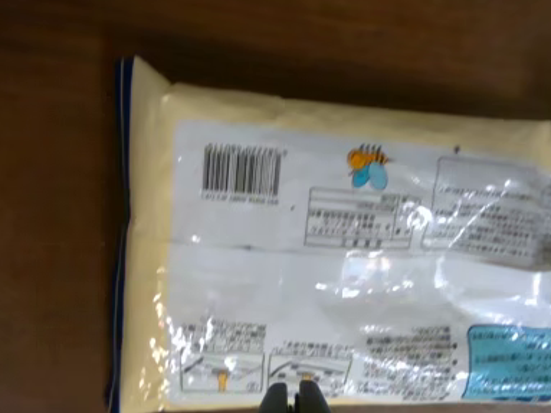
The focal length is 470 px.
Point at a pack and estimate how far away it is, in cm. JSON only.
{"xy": [390, 255], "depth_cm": 17.2}
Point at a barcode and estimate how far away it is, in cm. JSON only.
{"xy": [243, 169], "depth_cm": 15.8}
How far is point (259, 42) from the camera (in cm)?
18.3
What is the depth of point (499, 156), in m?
0.17
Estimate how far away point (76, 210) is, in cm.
18.3
